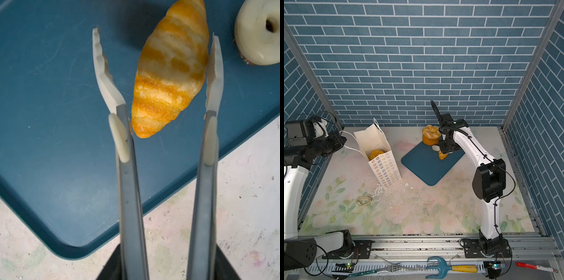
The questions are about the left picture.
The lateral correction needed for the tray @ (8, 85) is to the left.
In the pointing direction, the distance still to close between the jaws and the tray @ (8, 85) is 15.4 cm.
